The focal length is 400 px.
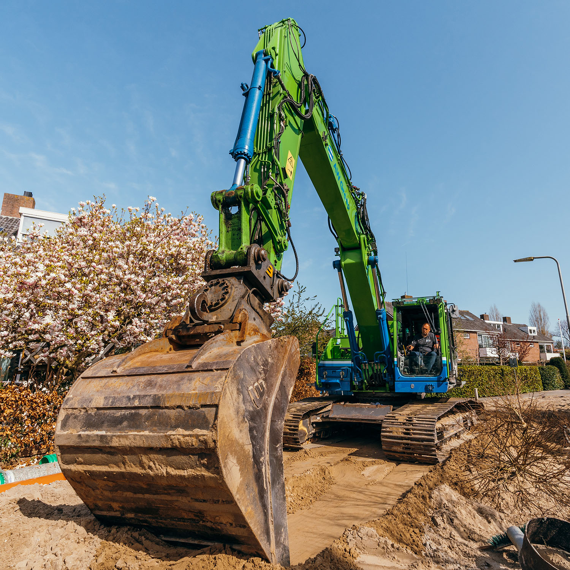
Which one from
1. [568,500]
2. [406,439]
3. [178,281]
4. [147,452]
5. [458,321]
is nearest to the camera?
[147,452]

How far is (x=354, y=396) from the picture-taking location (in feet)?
27.3

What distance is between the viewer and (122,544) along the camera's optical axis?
2568 mm

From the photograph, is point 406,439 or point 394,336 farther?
point 394,336

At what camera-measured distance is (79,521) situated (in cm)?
282

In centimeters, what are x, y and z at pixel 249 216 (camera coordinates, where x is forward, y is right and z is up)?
(347, -31, 59)

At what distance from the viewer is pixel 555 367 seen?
23859mm

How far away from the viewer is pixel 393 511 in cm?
401

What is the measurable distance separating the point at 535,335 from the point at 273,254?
65.9 metres

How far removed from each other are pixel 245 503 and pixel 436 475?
12.6ft

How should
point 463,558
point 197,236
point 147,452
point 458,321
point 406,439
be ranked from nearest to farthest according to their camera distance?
point 147,452, point 463,558, point 406,439, point 197,236, point 458,321

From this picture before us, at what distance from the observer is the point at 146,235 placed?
9.34 m

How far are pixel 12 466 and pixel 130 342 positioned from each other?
9.45ft

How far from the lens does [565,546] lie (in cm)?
295

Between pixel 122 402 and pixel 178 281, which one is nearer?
pixel 122 402

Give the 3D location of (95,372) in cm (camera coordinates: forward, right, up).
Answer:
(265, -125, -58)

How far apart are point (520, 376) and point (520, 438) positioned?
53.6ft

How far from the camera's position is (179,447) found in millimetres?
2141

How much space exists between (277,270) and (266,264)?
0.39 metres

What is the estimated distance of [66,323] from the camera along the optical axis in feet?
24.8

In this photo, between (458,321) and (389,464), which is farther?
(458,321)

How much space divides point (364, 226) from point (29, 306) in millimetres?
6343

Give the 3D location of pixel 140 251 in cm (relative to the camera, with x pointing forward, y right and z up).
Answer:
(889, -320, 74)
